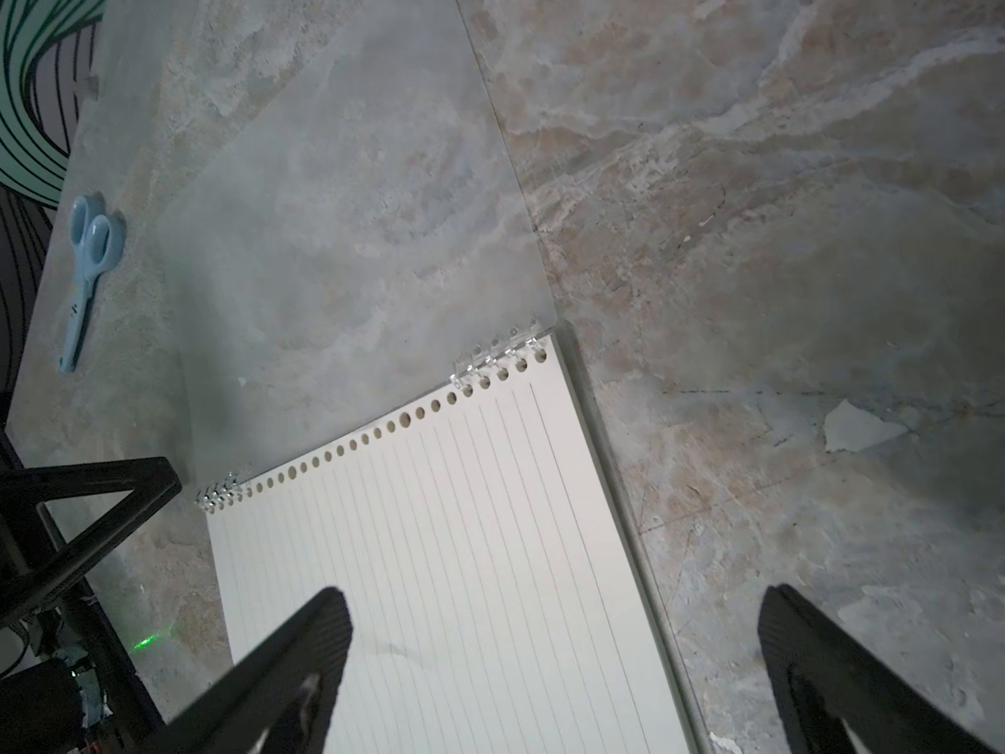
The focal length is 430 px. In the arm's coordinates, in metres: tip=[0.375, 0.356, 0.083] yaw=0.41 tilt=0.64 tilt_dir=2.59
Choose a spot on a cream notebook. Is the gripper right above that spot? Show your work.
Cream notebook: at (448, 512)
Where the gripper would land: (623, 520)
Offset right in the picture ≈ -0.081 m
Offset up in the picture ≈ -0.006 m
Picture right, in the arm's axes = (cos(yaw), sin(yaw)) = (cos(0.41), sin(0.41)) = (0.917, 0.399)
Picture up, in the arm's axes = (-sin(yaw), cos(yaw)) = (-0.399, 0.917)
Move = offset right * picture right + offset up * picture up = -0.081 * (0.917, 0.399) + (-0.006) * (-0.399, 0.917) = (-0.072, -0.038) m
New position = tip + move = (0.375, 0.356) + (-0.072, -0.038) = (0.303, 0.318) m
Length of the move = sqrt((-0.072)^2 + (-0.038)^2) = 0.081 m
Lined up (within 0.02 m)? 0.081 >= 0.02, so no
